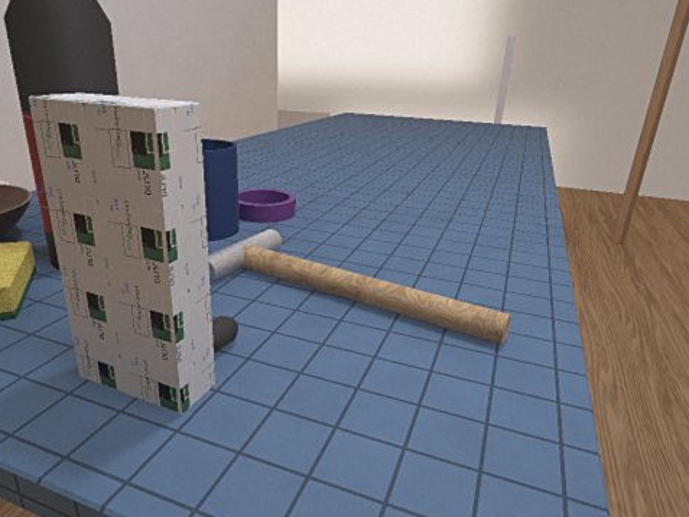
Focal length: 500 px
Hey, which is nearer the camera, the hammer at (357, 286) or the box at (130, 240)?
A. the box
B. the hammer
A

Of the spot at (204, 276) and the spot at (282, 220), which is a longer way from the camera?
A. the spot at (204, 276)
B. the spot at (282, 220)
B

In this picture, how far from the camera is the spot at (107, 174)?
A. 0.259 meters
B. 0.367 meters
A

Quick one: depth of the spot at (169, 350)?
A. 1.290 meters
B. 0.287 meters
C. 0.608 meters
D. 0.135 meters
B

